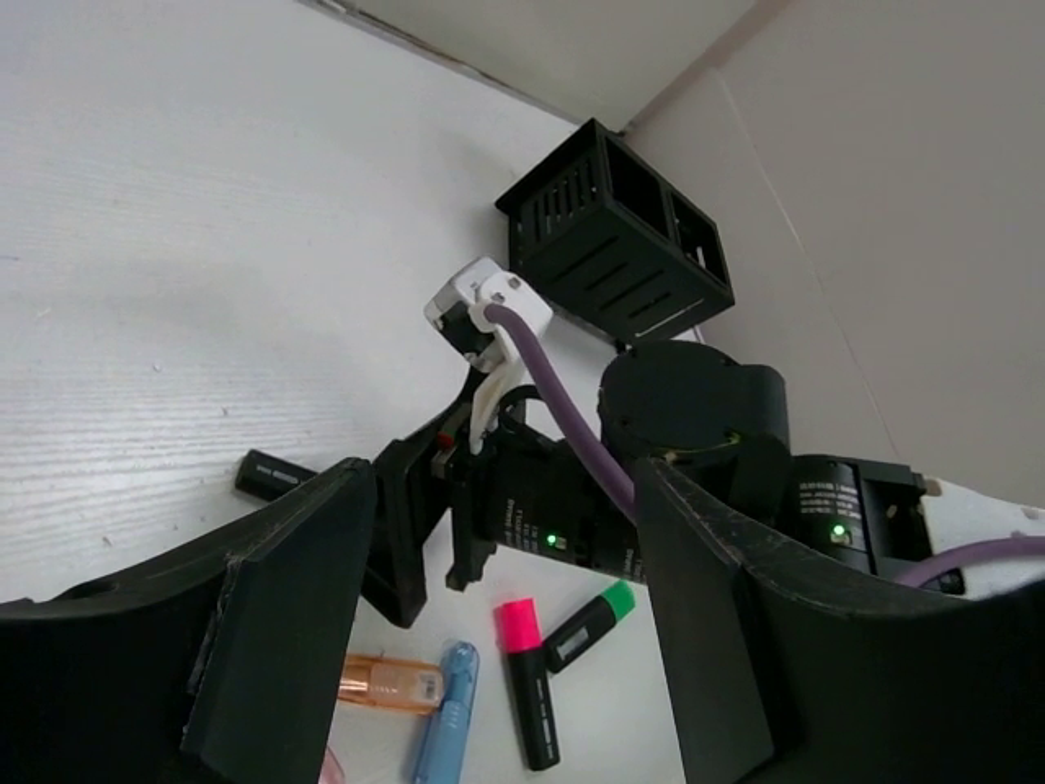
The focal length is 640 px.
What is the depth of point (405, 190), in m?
0.532
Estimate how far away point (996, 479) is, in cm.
67.5
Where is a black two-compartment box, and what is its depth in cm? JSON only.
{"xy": [608, 240], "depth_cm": 51.8}
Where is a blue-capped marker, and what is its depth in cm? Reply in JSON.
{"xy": [441, 760], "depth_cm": 34.7}
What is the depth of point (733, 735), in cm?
8.0
